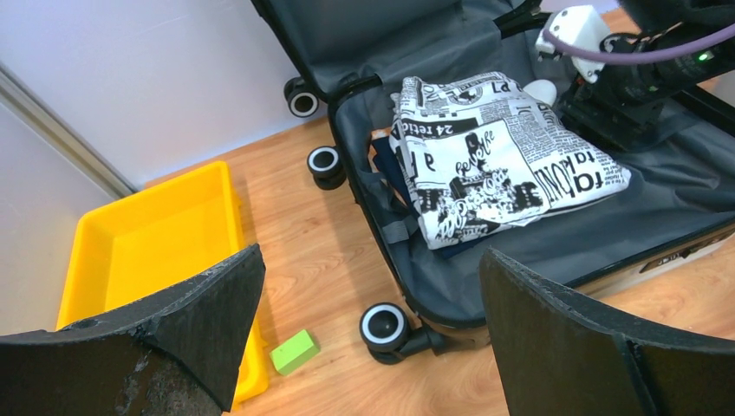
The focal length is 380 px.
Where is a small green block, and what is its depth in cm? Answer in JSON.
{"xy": [293, 350], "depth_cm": 43.2}
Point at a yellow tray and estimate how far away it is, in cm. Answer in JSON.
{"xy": [147, 243], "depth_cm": 60.7}
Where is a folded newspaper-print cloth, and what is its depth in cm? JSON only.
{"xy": [493, 147], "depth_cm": 45.9}
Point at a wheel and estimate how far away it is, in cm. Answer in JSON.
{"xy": [384, 327], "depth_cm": 40.0}
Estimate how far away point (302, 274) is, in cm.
52.0
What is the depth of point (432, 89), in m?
0.543
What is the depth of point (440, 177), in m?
0.443
